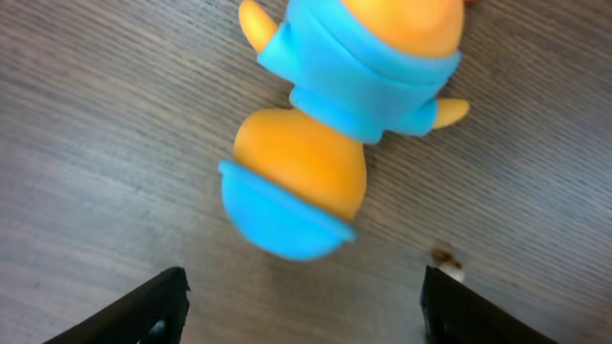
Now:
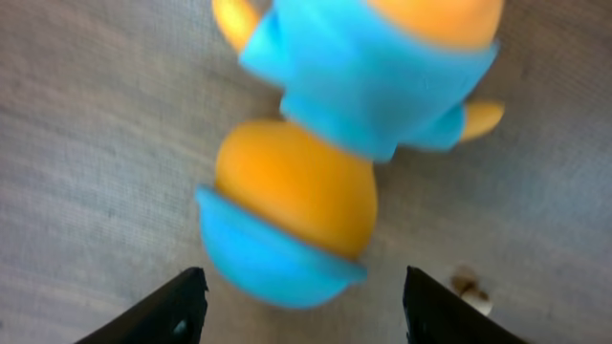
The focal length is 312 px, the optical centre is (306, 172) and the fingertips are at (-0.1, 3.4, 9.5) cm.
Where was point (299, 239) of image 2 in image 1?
[305, 201]
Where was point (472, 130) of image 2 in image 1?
[443, 118]
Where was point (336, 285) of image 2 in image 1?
[332, 240]
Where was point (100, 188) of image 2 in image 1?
[130, 165]
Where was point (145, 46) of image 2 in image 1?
[175, 42]
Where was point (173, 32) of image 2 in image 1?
[200, 32]
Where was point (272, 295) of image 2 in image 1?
[278, 248]
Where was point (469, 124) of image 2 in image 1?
[440, 114]
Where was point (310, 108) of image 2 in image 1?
[314, 99]
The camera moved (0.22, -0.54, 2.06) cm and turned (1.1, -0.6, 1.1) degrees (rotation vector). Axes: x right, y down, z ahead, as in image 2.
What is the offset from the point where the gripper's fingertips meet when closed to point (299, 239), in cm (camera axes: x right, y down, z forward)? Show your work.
Same point in image 1: (305, 201)
Lens distortion: small
Without the rotation = (305, 201) rotated by (-1.1, 0.6, -1.1) degrees = (309, 207)
Parallax in y = 207 - 239 = -32 px
Pixels from centre = 207 - 172 = 35 px
Depth = (focal length * move down - pixels from centre * move ahead) / parallax = (312 * (-0.54) - 35 * 2.06) / (-32) = (-168.48 - 72.1) / (-32) = -240.58 / (-32) = 7.5 cm
Right of the camera = (x - centre x) * depth / focal length = (299 - 306) * 7.5 / 312 = -0.2 cm
Down from the camera = (y - centre y) * depth / focal length = (239 - 172) * 7.5 / 312 = 1.6 cm
Offset = (right, down, depth) - fingertips = (-0.2, 1.6, 7.5) - (-0.1, 3.4, 9.5) = (-0.1, -1.8, -2.0) cm
Between the fingers? no
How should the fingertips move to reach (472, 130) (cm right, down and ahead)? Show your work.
Same point in image 1: (443, 118)
Lens distortion: small
Without the rotation = (443, 118) rotated by (-1.1, 0.6, -1.1) degrees = (445, 121)
Parallax in x = 445 - 472 = -27 px
Pixels from centre = 445 - 306 = 139 px
Depth = (focal length * move right - pixels from centre * move ahead) / parallax = (312 * 0.22 - 139 * 2.06) / (-27) = (68.64 - 286.34) / (-27) = -217.7 / (-27) = 8.1 cm
Right of the camera = (x - centre x) * depth / focal length = (472 - 306) * 8.1 / 312 = 4.3 cm
Down from the camera = (y - centre y) * depth / focal length = (130 - 172) * 8.1 / 312 = -1.1 cm
Offset = (right, down, depth) - fingertips = (4.3, -1.1, 8.1) - (-0.1, 3.4, 9.5) = (4.4, -4.5, -1.4) cm
Between the fingers? no
